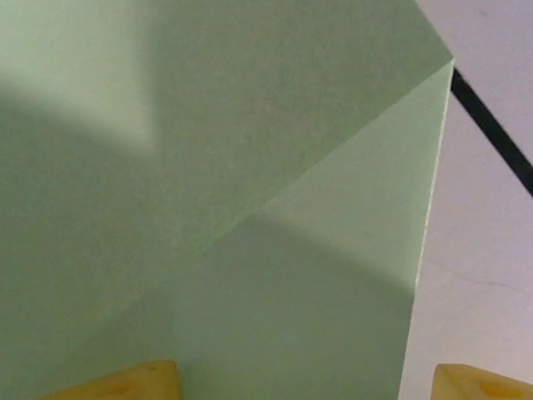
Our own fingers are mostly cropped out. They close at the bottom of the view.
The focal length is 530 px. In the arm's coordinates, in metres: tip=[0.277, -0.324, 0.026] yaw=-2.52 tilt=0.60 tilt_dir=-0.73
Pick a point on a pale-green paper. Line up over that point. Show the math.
Pale-green paper: at (156, 88)
Where the gripper would land: (312, 376)
Gap right in the image ≈ -0.033 m
Gap up in the image ≈ 0.059 m
Image right, in the arm's axes = (cos(yaw), sin(yaw)) = (cos(-2.52), sin(-2.52)) = (-0.813, -0.582)
Image up, in the arm's axes = (-sin(yaw), cos(yaw)) = (0.582, -0.813)
Move = gap right × image right + gap up × image up = -0.033 × (-0.813, -0.582) + 0.059 × (0.582, -0.813) = (0.061, -0.029) m
Goal = tip + move = (0.277, -0.324) + (0.061, -0.029) = (0.338, -0.353) m
Distance to move = √(0.061² + (-0.029)²) = 0.068 m
Lined up to begin with (within 0.02 m)? 0.068 ≥ 0.02, so no
